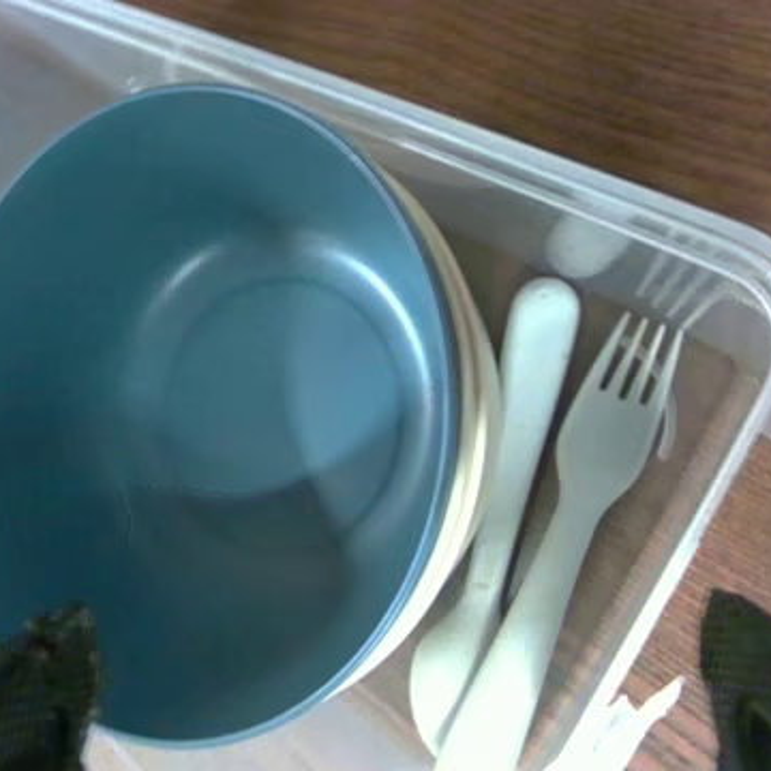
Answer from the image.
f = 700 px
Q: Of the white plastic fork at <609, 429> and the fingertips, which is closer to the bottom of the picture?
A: The fingertips
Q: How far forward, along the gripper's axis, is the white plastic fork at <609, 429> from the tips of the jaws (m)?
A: 0.119 m
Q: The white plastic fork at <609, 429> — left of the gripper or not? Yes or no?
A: No
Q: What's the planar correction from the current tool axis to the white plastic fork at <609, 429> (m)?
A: Right 0.070 m, then down 0.031 m
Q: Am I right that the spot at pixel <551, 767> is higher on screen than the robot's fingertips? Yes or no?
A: No
